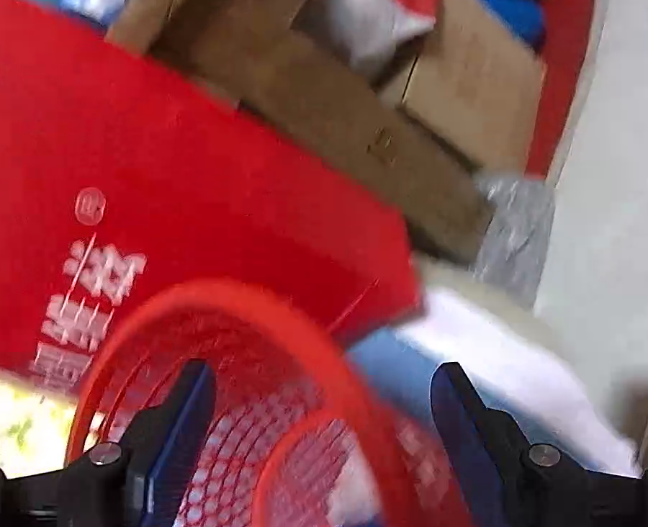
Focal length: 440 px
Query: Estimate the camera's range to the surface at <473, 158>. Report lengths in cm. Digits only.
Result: 52.7
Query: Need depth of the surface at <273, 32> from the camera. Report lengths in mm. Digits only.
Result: 371
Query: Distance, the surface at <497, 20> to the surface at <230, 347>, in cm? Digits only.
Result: 55.0
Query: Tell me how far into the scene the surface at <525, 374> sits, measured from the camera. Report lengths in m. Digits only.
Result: 0.217
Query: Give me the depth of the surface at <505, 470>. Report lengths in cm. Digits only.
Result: 7.1
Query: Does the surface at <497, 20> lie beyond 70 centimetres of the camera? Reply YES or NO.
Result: NO.
